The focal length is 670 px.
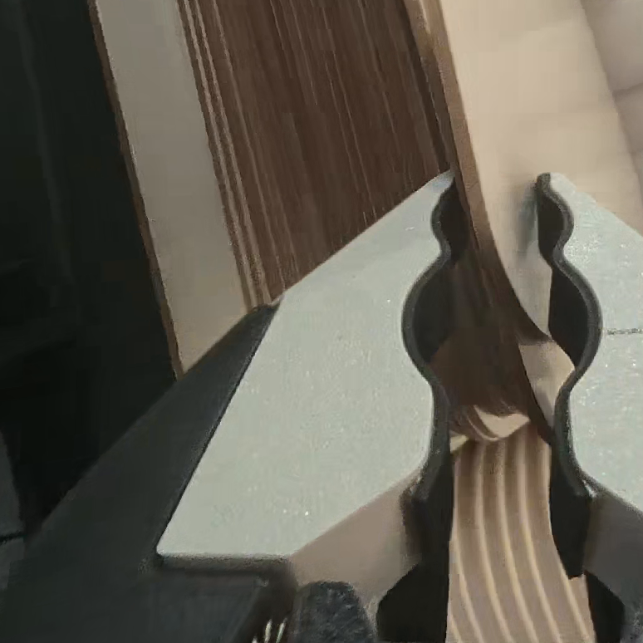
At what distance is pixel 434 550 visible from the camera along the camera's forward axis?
0.081m

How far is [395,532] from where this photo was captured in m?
0.074

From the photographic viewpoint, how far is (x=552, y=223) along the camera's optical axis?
0.382 feet

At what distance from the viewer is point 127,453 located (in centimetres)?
8.5

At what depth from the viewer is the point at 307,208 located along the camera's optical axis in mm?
197

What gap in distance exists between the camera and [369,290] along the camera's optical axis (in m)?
0.101

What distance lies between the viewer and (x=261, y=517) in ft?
0.245

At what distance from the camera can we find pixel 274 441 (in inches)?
3.24

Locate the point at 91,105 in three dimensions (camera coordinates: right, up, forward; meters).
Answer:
(-0.078, 0.082, 0.268)

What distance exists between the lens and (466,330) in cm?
15.6
